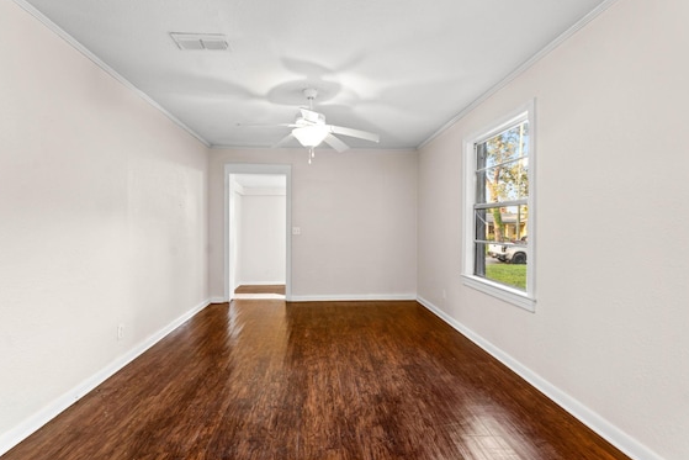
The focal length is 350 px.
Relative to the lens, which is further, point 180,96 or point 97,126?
point 180,96

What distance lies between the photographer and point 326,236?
584cm

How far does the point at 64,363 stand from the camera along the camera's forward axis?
7.54 ft

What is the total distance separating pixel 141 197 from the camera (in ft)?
11.1

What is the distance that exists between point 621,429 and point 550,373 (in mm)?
604

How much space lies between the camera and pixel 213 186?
563 centimetres

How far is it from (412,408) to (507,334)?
4.23ft

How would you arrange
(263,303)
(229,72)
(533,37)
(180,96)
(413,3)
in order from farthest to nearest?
(263,303), (180,96), (229,72), (533,37), (413,3)

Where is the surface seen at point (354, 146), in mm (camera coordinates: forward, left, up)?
(5694, -154, 1360)

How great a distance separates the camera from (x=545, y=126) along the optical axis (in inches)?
106

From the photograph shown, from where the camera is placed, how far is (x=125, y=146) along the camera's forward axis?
3105mm

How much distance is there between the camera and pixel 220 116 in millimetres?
4142

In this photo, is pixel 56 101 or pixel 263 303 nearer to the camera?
pixel 56 101

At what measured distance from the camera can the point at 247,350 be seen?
344cm

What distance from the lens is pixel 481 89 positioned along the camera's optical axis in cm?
342

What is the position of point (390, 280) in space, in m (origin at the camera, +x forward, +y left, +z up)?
(5.93, -0.77, -0.86)

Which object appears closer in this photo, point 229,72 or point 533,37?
point 533,37

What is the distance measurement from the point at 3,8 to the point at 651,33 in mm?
3474

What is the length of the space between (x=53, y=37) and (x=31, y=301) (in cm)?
171

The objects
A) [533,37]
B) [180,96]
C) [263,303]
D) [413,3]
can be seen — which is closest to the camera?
[413,3]

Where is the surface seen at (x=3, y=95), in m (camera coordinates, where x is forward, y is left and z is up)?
(1.87, 1.87, 0.73)

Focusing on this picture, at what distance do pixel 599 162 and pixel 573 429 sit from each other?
1.64 m

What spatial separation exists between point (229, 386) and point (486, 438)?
5.97 feet
